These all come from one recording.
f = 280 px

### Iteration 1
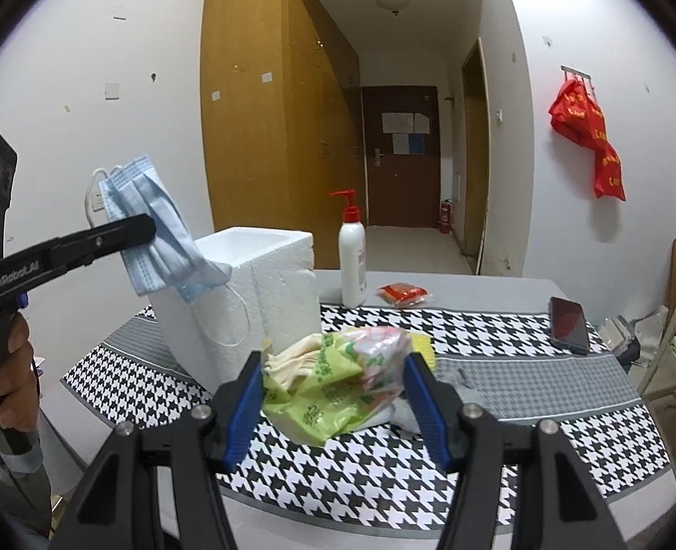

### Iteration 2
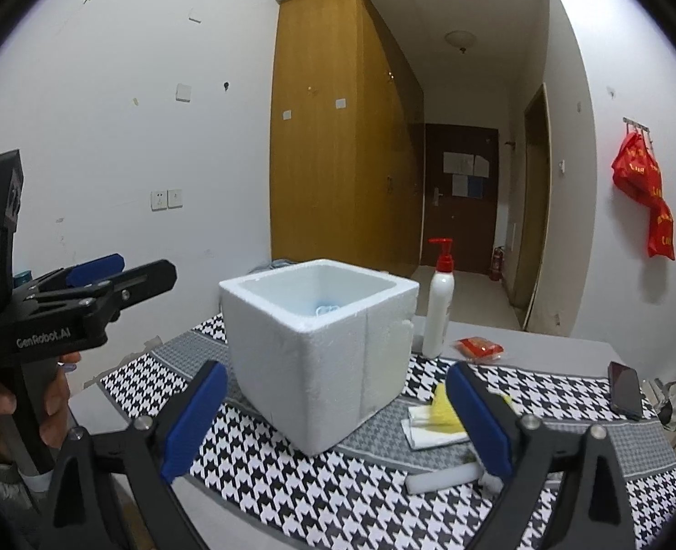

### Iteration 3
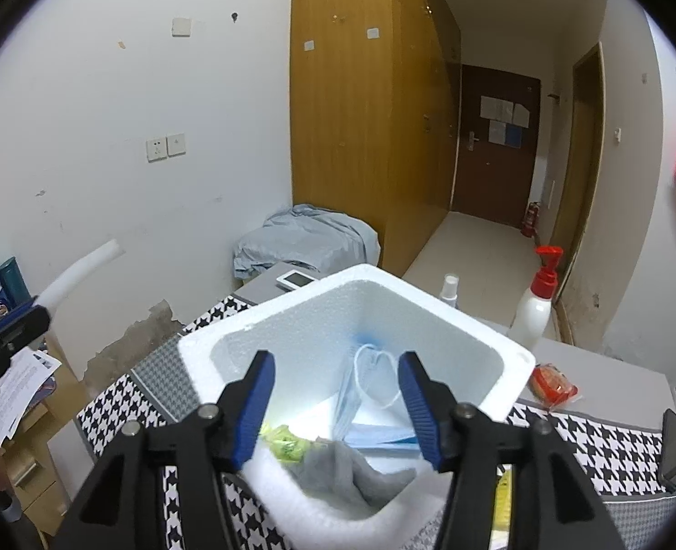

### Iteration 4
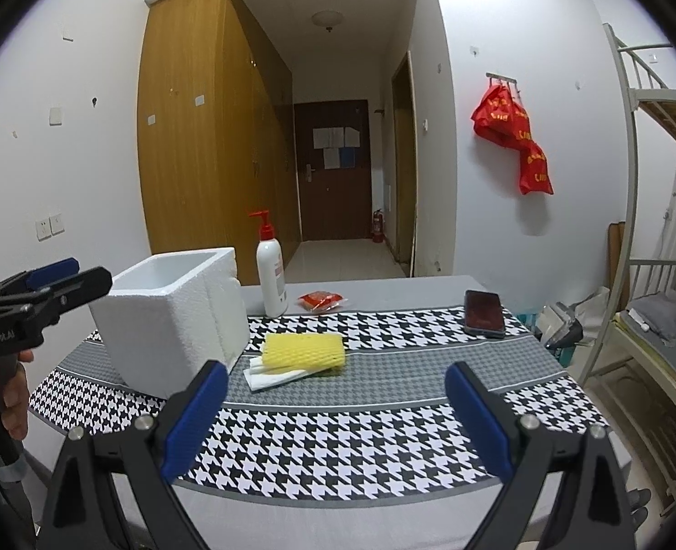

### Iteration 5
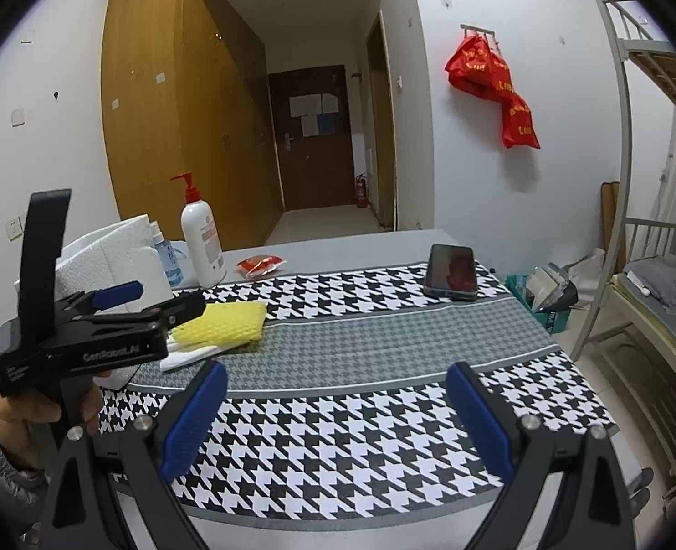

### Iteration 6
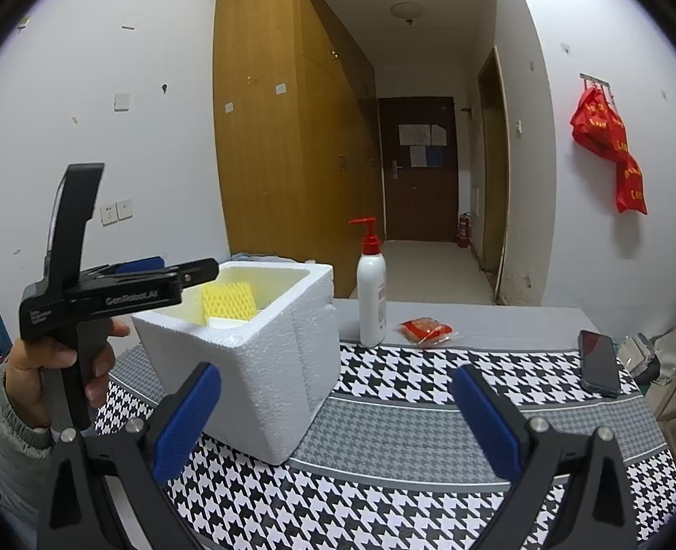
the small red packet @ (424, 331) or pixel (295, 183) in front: small red packet @ (424, 331)
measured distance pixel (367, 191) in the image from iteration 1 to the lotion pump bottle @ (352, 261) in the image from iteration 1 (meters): 3.563
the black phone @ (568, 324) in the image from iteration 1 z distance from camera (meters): 0.347
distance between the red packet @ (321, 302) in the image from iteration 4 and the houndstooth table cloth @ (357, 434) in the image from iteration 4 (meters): 0.287
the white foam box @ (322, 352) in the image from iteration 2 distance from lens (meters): 0.218
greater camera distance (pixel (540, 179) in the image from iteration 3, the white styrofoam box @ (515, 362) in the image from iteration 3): pixel (540, 179) in the image from iteration 3
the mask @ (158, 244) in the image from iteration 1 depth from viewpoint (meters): 0.144
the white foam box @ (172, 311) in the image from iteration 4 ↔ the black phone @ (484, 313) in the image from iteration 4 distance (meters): 0.487
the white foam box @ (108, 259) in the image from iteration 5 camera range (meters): 0.235
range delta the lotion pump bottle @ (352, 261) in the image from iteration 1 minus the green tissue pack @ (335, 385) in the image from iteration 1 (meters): 0.346
